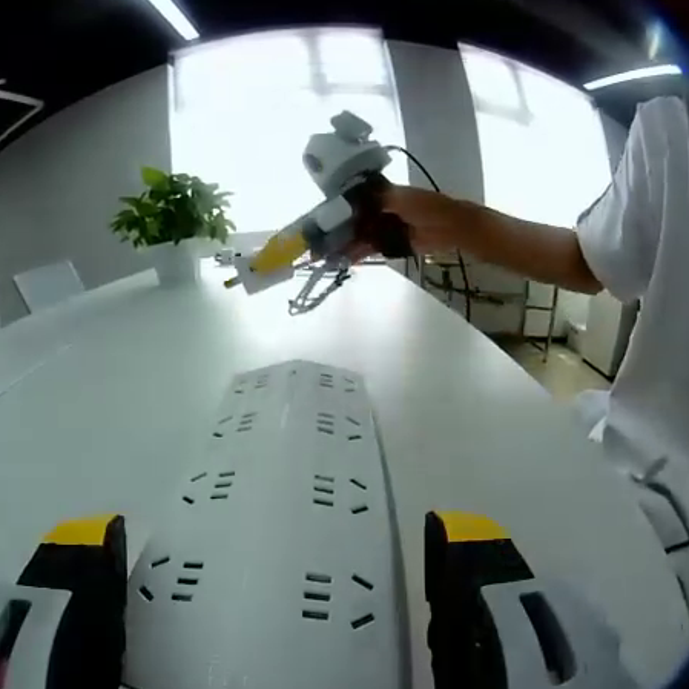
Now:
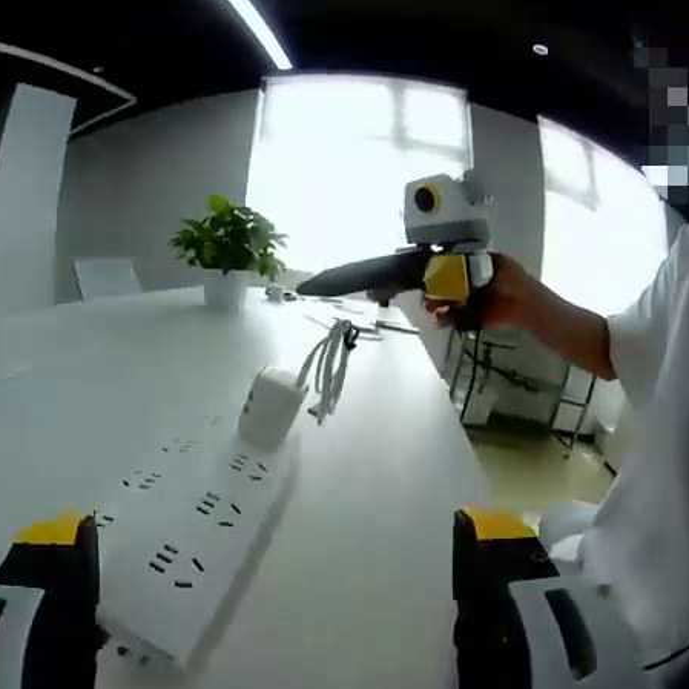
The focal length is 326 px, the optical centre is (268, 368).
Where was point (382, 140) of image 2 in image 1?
[302, 90]
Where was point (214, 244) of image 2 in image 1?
[158, 217]
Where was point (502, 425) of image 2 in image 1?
hidden
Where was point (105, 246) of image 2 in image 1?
[39, 257]
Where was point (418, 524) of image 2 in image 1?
[516, 437]
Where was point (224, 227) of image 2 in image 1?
[165, 198]
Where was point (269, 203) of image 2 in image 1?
[202, 169]
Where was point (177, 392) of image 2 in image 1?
[179, 370]
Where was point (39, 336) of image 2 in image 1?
out of view
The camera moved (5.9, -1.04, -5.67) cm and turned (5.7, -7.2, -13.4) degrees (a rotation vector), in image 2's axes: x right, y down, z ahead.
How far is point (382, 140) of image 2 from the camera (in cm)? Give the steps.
Same point in image 1: (302, 90)
Lens distortion: too large to triangulate
Depth by eye ≈ 189.4 cm
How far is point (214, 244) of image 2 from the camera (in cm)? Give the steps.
Same point in image 1: (158, 217)
Lens distortion: too large to triangulate
Depth by eye ≈ 91.1 cm
